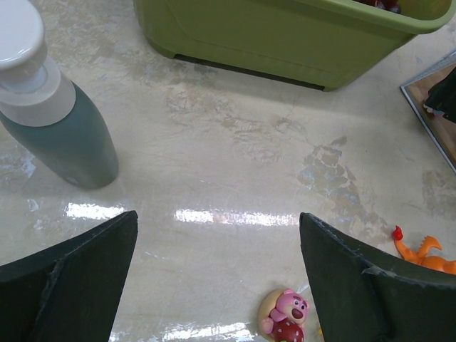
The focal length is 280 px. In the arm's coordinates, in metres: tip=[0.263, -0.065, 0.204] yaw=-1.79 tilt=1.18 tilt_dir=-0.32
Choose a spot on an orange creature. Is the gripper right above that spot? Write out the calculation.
Orange creature: at (436, 263)
Spot straight below the gripper: (182, 244)
Error right in the image ≈ 0.322 m
Error up in the image ≈ -0.020 m
Image right, in the arm's axes = (cos(yaw), sin(yaw)) = (cos(-1.79), sin(-1.79)) = (-0.217, -0.976)
Image up, in the arm's axes = (-sin(yaw), cos(yaw)) = (0.976, -0.217)
Move = error right × image right + error up × image up = 0.322 × (-0.217, -0.976) + (-0.020) × (0.976, -0.217) = (-0.089, -0.310) m
New position = tip + move = (0.263, -0.065) + (-0.089, -0.310) = (0.174, -0.375) m
Distance to move = √((-0.089)² + (-0.310)²) = 0.323 m
Lined up (within 0.02 m)? 0.323 ≥ 0.02, so no
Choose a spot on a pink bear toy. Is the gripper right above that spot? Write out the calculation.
Pink bear toy: at (292, 308)
Spot straight below the gripper: (182, 244)
Error right in the image ≈ 0.119 m
Error up in the image ≈ -0.068 m
Image right, in the arm's axes = (cos(yaw), sin(yaw)) = (cos(-1.79), sin(-1.79)) = (-0.217, -0.976)
Image up, in the arm's axes = (-sin(yaw), cos(yaw)) = (0.976, -0.217)
Move = error right × image right + error up × image up = 0.119 × (-0.217, -0.976) + (-0.068) × (0.976, -0.217) = (-0.092, -0.101) m
New position = tip + move = (0.263, -0.065) + (-0.092, -0.101) = (0.171, -0.166) m
Distance to move = √((-0.092)² + (-0.101)²) = 0.137 m
Lined up (within 0.02 m)? 0.137 ≥ 0.02, so no
